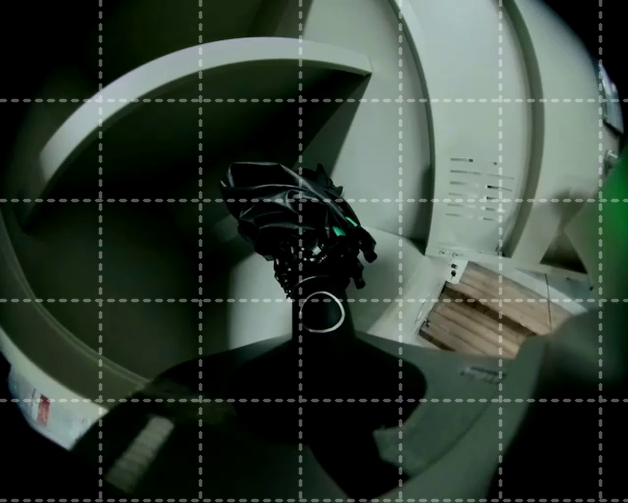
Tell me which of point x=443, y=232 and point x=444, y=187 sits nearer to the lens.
Point x=444, y=187
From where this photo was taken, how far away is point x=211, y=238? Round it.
34 cm
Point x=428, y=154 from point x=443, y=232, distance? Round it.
8 cm
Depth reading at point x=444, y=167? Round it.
10 cm
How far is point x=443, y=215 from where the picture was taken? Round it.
12 cm
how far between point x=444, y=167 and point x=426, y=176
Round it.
3 cm
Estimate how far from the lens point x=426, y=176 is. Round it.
12 cm
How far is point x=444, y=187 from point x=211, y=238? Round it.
47 cm
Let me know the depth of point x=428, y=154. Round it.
11 cm
